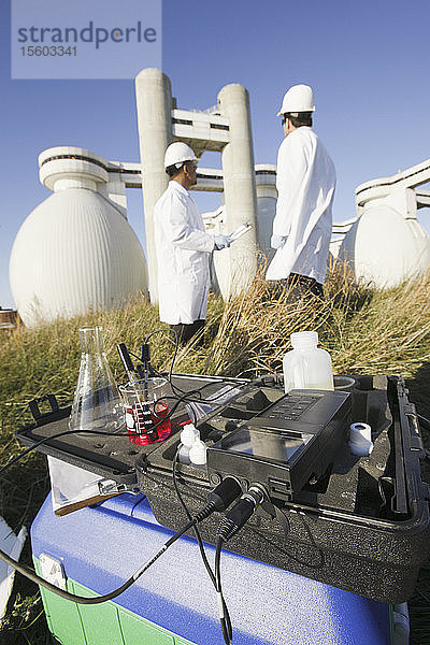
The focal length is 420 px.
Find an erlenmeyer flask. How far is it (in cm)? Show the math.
Pixel: (95, 388)
Opposite edges: (90, 327), (98, 429)
Size in pixels = √((98 − 90)² + (429 − 327)²) = 102 px
Real size ≈ 19.4 cm
Distance = focal length × real size ÷ size in pixels = 420 × 19.4 ÷ 102 = 79.9 cm
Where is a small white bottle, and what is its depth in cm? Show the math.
Pixel: (306, 363)
Opposite edges: (300, 331), (313, 388)
Size in pixels = √((313 − 300)² + (388 − 331)²) = 58 px
Real size ≈ 9.5 cm
Distance = focal length × real size ÷ size in pixels = 420 × 9.5 ÷ 58 = 68.8 cm
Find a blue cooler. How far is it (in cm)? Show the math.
Pixel: (183, 587)
Opposite edges: (34, 555), (389, 632)
Size in pixels = √((389 − 34)² + (632 − 555)²) = 363 px
Real size ≈ 47.2 cm
Distance = focal length × real size ÷ size in pixels = 420 × 47.2 ÷ 363 = 54.6 cm
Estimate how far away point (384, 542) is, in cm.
40.1
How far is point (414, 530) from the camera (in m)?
0.393
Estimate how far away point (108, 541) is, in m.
0.608
